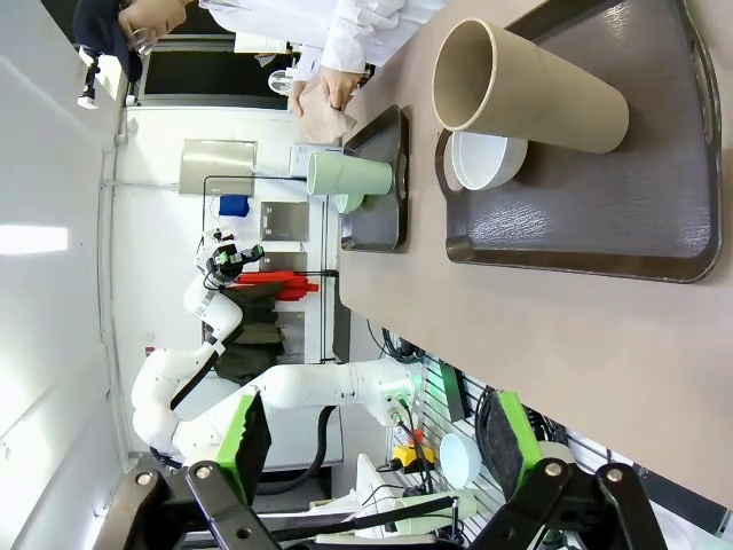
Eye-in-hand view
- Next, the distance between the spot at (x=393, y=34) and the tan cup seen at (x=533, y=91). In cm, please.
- about 64.5 cm
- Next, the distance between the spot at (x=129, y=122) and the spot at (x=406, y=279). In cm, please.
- about 444.6 cm
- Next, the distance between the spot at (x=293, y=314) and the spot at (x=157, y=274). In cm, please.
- about 155.8 cm
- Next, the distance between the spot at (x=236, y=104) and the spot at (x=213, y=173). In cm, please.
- about 82.6 cm
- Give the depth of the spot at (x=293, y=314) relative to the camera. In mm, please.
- about 4462 mm
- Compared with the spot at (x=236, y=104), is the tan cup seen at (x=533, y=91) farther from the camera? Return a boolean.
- false
